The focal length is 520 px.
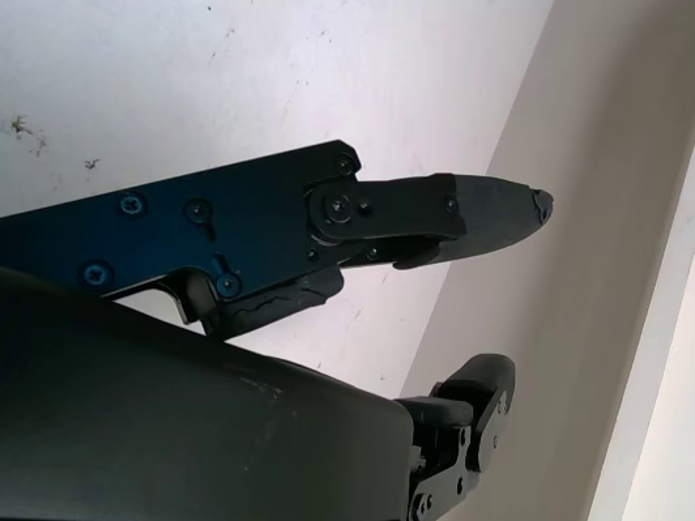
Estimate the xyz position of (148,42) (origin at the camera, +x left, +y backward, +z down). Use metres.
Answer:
(0.082, -0.219, -0.090)

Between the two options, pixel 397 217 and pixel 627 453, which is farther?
pixel 627 453

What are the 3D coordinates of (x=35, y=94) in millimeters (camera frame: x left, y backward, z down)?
(110, -188, -58)

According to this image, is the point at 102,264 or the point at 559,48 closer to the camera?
the point at 102,264

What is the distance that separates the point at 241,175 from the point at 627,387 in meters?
0.639

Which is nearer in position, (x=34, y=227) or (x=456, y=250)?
(x=34, y=227)

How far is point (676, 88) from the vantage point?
75.5cm

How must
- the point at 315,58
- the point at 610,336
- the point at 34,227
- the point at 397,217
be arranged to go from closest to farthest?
the point at 34,227 → the point at 397,217 → the point at 315,58 → the point at 610,336

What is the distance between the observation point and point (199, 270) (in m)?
0.078

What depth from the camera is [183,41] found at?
0.233 meters

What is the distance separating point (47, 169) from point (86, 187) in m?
0.017

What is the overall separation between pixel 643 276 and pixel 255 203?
76.3cm

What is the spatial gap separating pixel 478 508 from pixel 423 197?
709 mm

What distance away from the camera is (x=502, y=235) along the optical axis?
0.353 ft

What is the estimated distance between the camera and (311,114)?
1.073 feet

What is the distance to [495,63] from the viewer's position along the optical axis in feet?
1.961

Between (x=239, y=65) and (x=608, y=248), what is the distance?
0.678m

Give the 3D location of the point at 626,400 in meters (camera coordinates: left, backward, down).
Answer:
(-0.332, -0.585, 0.166)

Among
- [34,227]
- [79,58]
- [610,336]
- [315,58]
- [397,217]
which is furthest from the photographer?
[610,336]

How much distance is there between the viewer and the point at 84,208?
7.2cm

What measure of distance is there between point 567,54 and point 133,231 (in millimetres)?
827

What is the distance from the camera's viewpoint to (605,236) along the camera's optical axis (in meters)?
0.764

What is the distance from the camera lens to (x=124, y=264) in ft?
0.241
